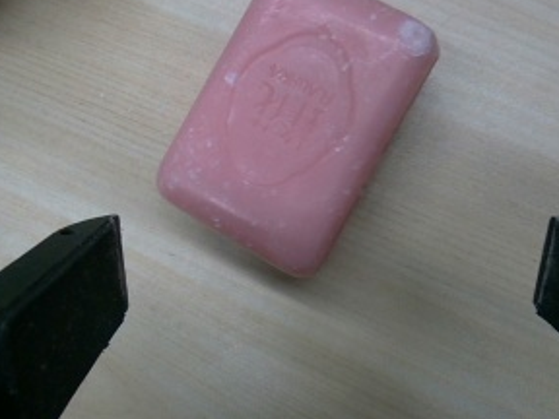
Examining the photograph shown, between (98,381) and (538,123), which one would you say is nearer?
(538,123)

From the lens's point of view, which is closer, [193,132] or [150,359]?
[193,132]

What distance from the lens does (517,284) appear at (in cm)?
13.2

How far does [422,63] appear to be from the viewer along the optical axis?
4.40 inches

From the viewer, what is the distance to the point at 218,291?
146mm

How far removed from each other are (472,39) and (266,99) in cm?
7.4

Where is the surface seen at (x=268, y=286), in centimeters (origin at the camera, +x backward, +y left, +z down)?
(-14.4, 0.3, 2.6)

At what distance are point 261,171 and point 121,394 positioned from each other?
9.8 centimetres

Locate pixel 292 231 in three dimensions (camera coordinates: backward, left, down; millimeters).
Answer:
(-116, -4, 6)

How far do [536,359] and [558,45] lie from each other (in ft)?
0.330

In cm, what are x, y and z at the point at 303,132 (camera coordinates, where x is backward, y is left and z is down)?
(-11.5, -0.7, -2.1)

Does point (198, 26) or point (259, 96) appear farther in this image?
point (198, 26)

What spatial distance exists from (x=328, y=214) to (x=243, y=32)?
5.7 centimetres

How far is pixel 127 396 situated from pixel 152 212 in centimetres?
6.6

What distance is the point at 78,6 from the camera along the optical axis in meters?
0.156

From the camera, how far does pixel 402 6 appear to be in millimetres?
139

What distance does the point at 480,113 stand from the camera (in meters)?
0.135

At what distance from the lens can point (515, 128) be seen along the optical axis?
0.133 metres

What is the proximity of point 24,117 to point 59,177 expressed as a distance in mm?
27

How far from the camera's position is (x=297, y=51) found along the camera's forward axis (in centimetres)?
11.5

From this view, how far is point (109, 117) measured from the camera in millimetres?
153
